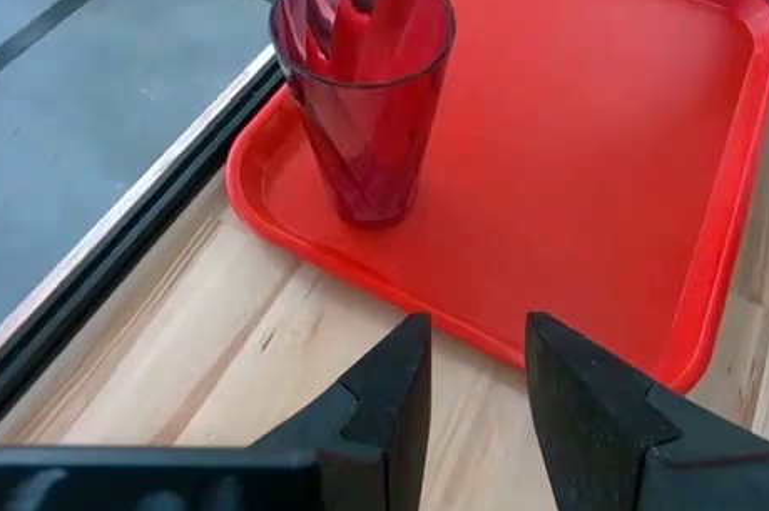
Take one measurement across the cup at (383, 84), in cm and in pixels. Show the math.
True size ≈ 7.8 cm
Edges: (302, 115), (446, 61)
Size in the image = √((446 - 302)² + (115 - 61)²) = 154 px
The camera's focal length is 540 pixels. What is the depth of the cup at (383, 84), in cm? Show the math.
Depth = focal length · true size / size in the image = 540 · 7.8 / 154 = 27.4 cm
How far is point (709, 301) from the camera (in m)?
0.362
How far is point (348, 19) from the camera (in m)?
0.299
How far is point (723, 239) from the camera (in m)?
0.389
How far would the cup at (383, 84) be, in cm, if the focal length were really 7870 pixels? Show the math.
Depth = focal length · true size / size in the image = 7870 · 7.8 / 154 = 398.6 cm
